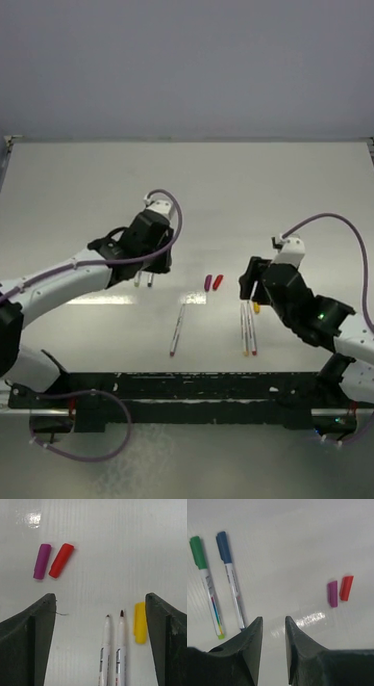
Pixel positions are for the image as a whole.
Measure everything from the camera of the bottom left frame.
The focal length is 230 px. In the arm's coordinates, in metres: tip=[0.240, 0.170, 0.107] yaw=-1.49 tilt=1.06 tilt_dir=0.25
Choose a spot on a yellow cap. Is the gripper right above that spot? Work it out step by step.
Yellow cap: pixel (140, 621)
Where the gripper would land: (126, 600)
Offset right in the picture ≈ 0.014 m
Offset up in the picture ≈ -0.021 m
Picture right, in the arm's axes = (cos(yaw), sin(yaw)) = (cos(-1.49), sin(-1.49)) = (0.081, -0.997)
Picture up, in the arm's axes = (-sin(yaw), cos(yaw)) = (0.997, 0.081)
Move = offset right × picture right + offset up × picture up = 0.014 × (0.081, -0.997) + (-0.021) × (0.997, 0.081) = (-0.020, -0.016) m
Target = tip + move = (0.240, 0.170) + (-0.020, -0.016) = (0.220, 0.154) m
Length of the move = √((-0.020)² + (-0.016)²) = 0.026 m
Lined up (within 0.02 m)? 0.026 ≥ 0.02, so no
